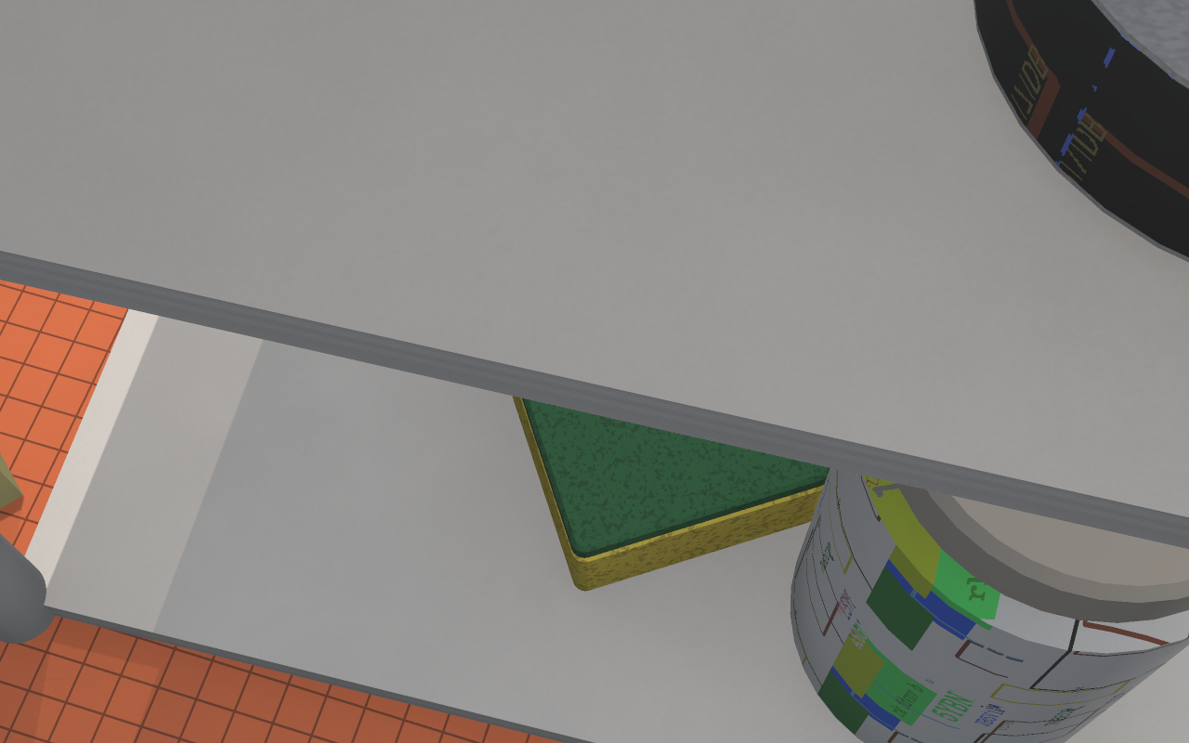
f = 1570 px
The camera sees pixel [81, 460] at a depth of 38.7 centimeters.
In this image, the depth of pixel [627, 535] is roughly 34.5 centimeters.
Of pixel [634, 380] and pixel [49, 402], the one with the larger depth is pixel [49, 402].
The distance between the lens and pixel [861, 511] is 27.3 centimeters.
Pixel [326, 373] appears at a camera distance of 39.7 centimeters.
